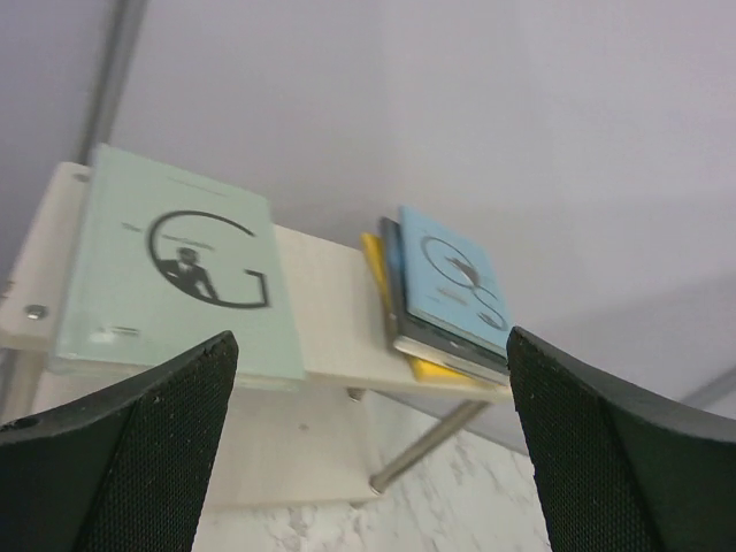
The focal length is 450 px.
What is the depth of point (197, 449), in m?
0.12
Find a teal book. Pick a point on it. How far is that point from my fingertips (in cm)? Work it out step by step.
Where the fingertips would meet: pixel (369, 334), depth ≈ 14.9 cm
Teal book: pixel (177, 265), depth ≈ 31.8 cm
Forward = object depth - fingertip depth = 31.8 - 14.9 = 16.9 cm
Right of the fingertips ≈ -13.8 cm
Down from the fingertips ≈ -2.8 cm
Distance = √(forward² + right² + down²) = √(16.9² + (-13.8)² + (-2.8)²) = 22.0 cm
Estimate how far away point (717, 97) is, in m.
0.58
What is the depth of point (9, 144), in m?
0.56
